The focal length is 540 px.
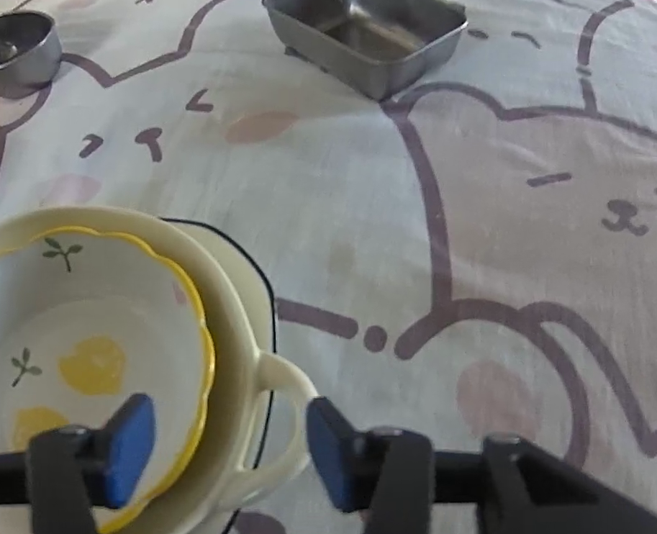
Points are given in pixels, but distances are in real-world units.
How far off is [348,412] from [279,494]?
5.4 centimetres

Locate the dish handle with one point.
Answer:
(283, 409)

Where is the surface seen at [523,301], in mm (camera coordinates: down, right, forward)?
(19, 113, 295)

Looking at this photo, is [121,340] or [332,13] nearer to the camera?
[121,340]

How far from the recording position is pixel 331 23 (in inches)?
17.35

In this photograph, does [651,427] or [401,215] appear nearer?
[651,427]

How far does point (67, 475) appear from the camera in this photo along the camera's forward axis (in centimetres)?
7.0

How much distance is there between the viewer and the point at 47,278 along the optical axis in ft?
0.810

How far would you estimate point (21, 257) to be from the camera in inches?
9.40

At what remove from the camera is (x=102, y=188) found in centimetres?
34.4

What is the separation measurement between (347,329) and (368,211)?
0.266 ft

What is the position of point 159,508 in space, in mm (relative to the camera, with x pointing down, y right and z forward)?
(90, -60, 176)

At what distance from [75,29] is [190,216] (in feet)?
1.002

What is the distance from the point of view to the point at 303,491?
9.43 inches

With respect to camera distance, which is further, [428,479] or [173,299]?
[173,299]

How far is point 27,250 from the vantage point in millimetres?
239

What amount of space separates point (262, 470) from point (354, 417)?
0.084 m

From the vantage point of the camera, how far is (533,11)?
464 millimetres
